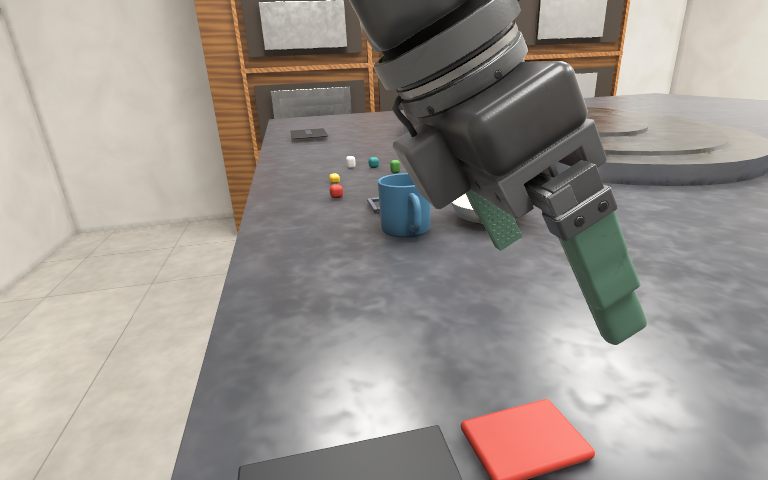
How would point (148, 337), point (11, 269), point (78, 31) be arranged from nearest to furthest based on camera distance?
point (148, 337)
point (11, 269)
point (78, 31)

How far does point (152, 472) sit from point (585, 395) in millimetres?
1532

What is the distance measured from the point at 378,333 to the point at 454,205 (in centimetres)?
33.7

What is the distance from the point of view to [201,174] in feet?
11.951

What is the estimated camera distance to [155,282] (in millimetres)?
2686

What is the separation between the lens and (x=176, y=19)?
3.208 m

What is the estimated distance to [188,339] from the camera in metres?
2.095

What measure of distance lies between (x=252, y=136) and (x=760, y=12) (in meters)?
4.081

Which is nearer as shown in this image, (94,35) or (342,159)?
(342,159)

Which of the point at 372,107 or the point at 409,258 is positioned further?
the point at 372,107

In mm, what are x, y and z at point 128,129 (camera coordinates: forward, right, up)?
(3404, -2021, 874)

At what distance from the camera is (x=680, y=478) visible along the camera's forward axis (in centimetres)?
28.2

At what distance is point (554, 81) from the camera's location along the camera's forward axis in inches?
6.44

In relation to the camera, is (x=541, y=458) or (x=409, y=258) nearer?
(x=541, y=458)

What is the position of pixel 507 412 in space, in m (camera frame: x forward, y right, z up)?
(0.329, 0.094, -0.132)

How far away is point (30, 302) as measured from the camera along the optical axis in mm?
2516

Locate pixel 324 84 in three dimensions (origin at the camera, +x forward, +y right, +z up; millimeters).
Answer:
(3050, -422, 1102)

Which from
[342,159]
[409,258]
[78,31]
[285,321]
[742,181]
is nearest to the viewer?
[285,321]

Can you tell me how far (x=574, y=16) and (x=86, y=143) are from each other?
3.870 metres

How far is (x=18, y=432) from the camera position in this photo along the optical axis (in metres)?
1.589

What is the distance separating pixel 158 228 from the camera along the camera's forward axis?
11.896 ft

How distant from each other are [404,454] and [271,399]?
13.4 cm

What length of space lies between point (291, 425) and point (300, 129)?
5.812ft
